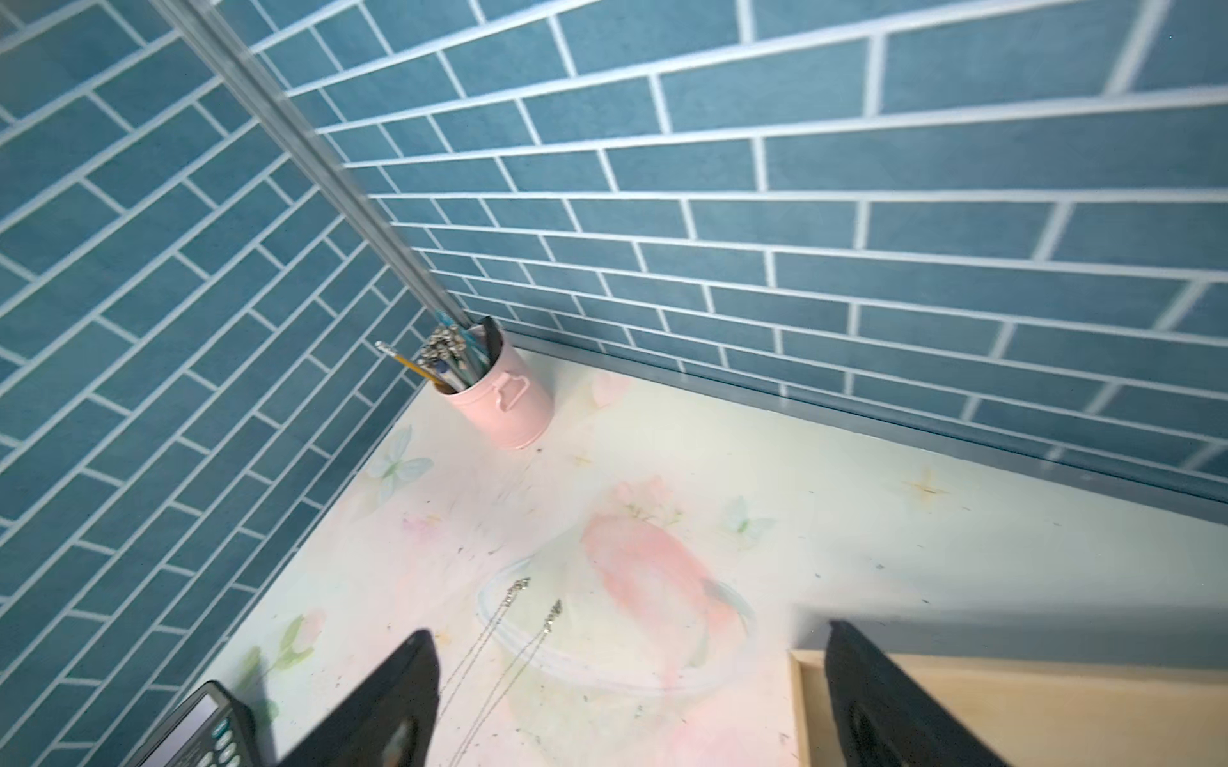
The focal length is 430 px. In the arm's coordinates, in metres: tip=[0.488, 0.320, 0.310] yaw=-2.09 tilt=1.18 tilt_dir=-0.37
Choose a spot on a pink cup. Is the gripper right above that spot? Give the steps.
Pink cup: pixel (505, 403)
Spot straight below the gripper: (756, 739)
Error right in the image ~ -0.211 m
Error up in the image ~ 0.274 m
Image right, in the arm's axes = (cos(yaw), sin(yaw)) = (cos(-2.09), sin(-2.09)) = (-0.496, -0.868)
Image up, in the arm's axes = (-sin(yaw), cos(yaw)) = (0.868, -0.496)
Move = error right * image right + error up * image up = -0.211 * (-0.496, -0.868) + 0.274 * (0.868, -0.496) = (0.342, 0.047) m
Goal = tip + move = (0.488, 0.320) + (0.342, 0.047) = (0.830, 0.367) m
Distance to move = sqrt(0.342**2 + 0.047**2) = 0.345 m
Lined up (within 0.02 m)? 0.345 >= 0.02, so no
